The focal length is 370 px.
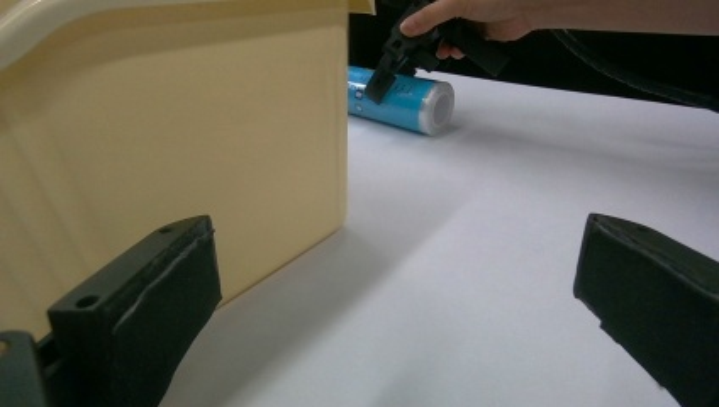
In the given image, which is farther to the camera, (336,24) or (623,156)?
(623,156)

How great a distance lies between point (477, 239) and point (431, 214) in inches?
1.62

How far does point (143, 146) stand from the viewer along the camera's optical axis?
0.457 ft

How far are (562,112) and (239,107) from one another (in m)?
0.46

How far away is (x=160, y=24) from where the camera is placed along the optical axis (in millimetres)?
129

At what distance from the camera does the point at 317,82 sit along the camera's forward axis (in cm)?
19.9

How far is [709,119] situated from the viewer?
1.490ft

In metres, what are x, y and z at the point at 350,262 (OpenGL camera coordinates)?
(-0.005, -0.038, -0.236)

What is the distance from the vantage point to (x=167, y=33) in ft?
0.43

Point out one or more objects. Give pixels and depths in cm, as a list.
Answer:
- tube [402,102]: 40.2 cm
- tub wall [172,128]: 14.5 cm

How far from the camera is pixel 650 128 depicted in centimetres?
43.5

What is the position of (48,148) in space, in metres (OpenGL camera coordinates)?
(-0.099, 0.017, -0.116)

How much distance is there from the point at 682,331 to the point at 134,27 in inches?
6.69

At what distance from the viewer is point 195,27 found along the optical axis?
0.455 ft

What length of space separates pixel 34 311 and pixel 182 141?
7.9cm

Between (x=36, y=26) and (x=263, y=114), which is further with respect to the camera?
(x=263, y=114)

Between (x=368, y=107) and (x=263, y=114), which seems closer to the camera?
(x=263, y=114)

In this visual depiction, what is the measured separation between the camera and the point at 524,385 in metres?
0.16
